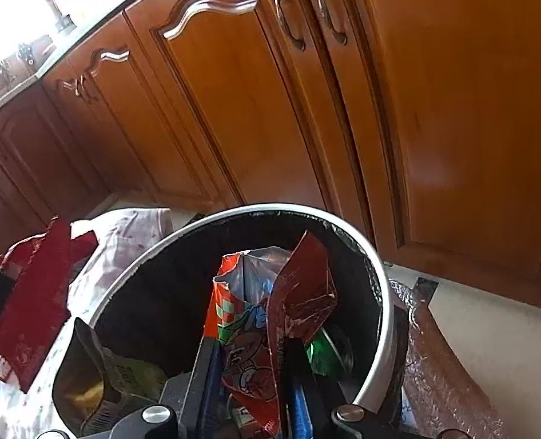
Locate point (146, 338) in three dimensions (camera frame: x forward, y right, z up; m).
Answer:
(0.248, -0.095, -0.091)

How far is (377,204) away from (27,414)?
638 mm

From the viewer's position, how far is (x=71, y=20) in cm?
125.5

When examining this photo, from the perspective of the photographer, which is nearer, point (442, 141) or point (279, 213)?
point (279, 213)

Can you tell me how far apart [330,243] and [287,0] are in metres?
0.42

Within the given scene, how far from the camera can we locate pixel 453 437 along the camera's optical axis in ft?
0.22

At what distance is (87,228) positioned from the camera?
1.313 feet

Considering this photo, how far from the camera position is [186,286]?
27.4 cm

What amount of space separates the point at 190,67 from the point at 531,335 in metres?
0.89

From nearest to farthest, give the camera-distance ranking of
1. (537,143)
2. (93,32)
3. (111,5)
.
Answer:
(537,143), (111,5), (93,32)

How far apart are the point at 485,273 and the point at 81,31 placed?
1.16 meters

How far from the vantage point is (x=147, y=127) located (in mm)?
980

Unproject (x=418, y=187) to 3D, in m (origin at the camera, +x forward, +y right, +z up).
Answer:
(0.573, 0.257, 0.060)

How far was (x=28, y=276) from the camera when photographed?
126 mm

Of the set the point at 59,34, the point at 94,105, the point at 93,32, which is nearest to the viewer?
the point at 93,32

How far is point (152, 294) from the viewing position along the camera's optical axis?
0.26 metres

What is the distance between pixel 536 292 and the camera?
514 mm

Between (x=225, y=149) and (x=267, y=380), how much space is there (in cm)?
76.5

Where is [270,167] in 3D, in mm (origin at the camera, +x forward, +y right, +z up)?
(784, 1, 117)

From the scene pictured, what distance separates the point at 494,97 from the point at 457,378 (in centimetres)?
37.3

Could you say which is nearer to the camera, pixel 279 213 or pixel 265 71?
pixel 279 213

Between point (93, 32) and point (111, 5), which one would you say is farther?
point (93, 32)

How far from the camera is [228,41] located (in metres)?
0.59
